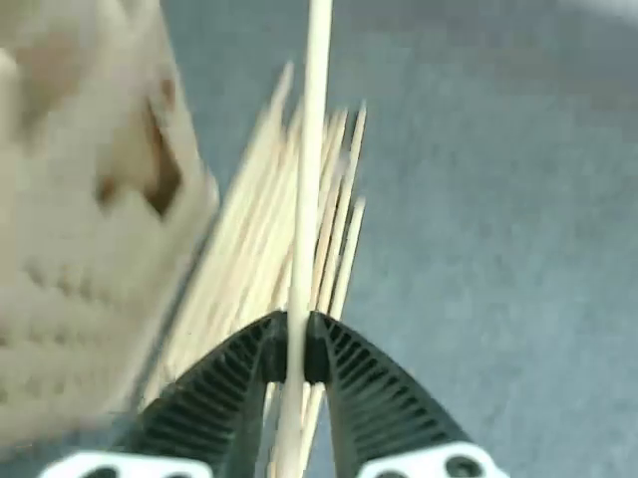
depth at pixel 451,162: 30 centimeters
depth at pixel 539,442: 24 centimeters
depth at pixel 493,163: 30 centimeters
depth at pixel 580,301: 27 centimeters
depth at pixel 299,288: 13 centimeters
